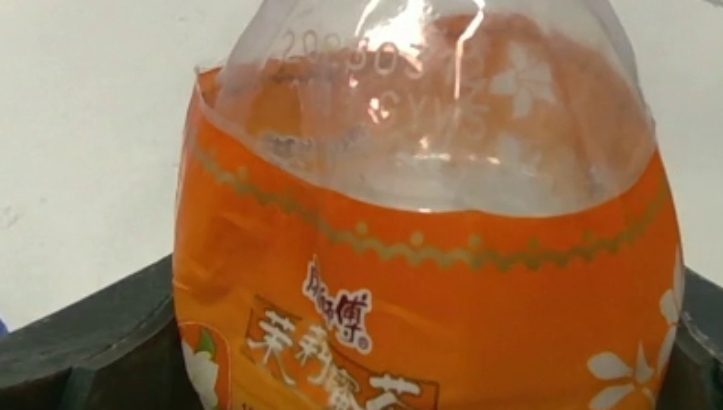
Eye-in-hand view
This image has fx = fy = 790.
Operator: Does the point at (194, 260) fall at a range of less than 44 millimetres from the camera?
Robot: Nope.
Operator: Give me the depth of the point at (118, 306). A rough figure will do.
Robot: Somewhere near 98 millimetres.
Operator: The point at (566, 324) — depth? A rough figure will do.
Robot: Approximately 73 millimetres.
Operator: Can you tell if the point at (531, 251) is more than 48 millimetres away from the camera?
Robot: Yep.
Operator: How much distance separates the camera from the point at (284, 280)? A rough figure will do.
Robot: I'd estimate 78 millimetres.
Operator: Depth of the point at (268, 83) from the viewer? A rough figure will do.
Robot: It's 79 millimetres away.
